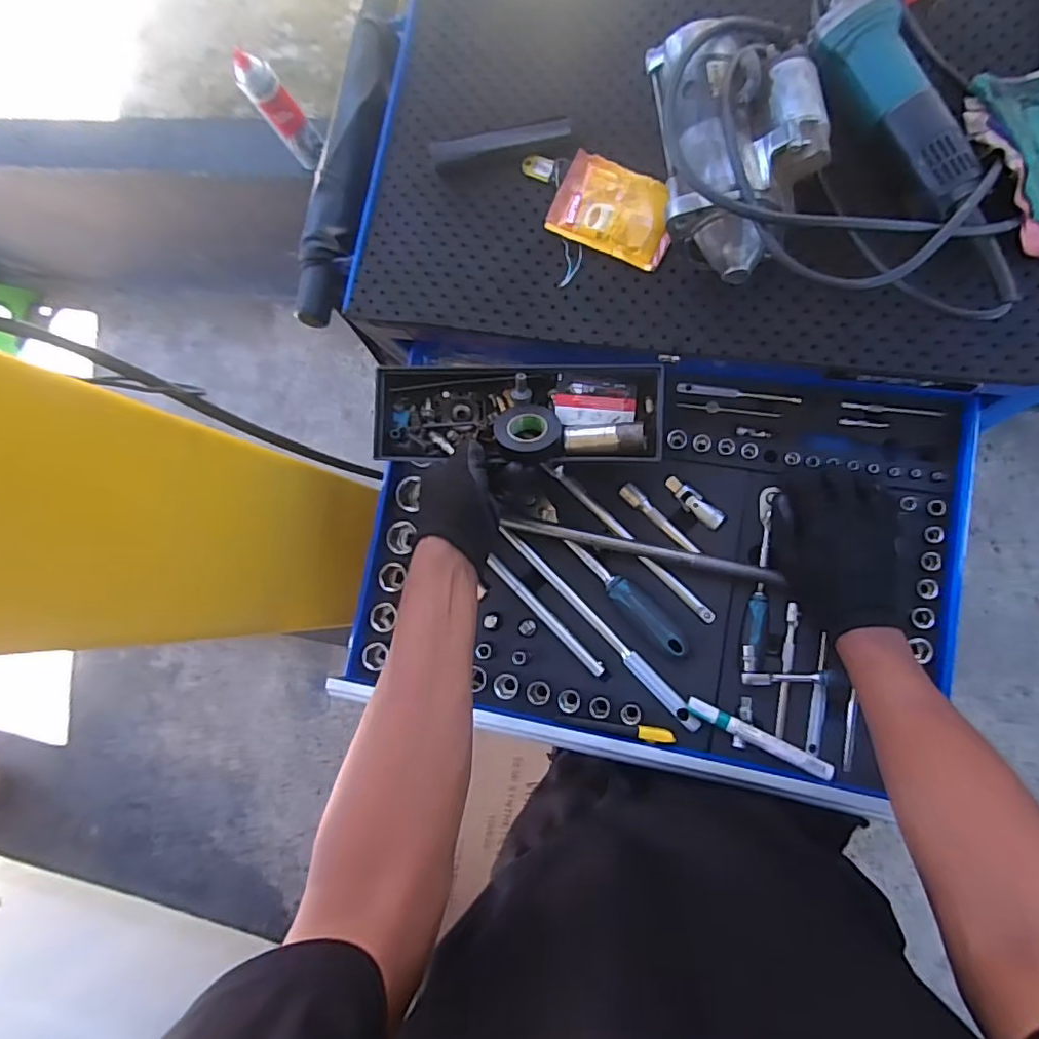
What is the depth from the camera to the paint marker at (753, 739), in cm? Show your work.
Edge pixels: (687, 703), (833, 775)
True size across the view ≈ 15.5 cm
Size in the image = √((833 − 687)² + (775 − 703)²) = 163 px
Focal length ≈ 580 px
Distance from the camera = focal length × true size ÷ size in the image = 580 × 15.5 ÷ 163 = 55.2 cm
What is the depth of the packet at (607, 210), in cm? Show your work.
Edge pixels: (555, 193), (670, 240)
True size across the view ≈ 12.1 cm
Size in the image = √((670 − 555)² + (240 − 193)²) = 124 px
Distance from the camera = focal length × true size ÷ size in the image = 580 × 12.1 ÷ 124 = 56.6 cm
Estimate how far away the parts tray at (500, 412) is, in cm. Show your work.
Edge pixels: (374, 414), (658, 412)
True size across the view ≈ 28.2 cm
Size in the image = √((658 − 374)² + (414 − 412)²) = 284 px
Distance from the camera = focal length × true size ÷ size in the image = 580 × 28.2 ÷ 284 = 57.6 cm
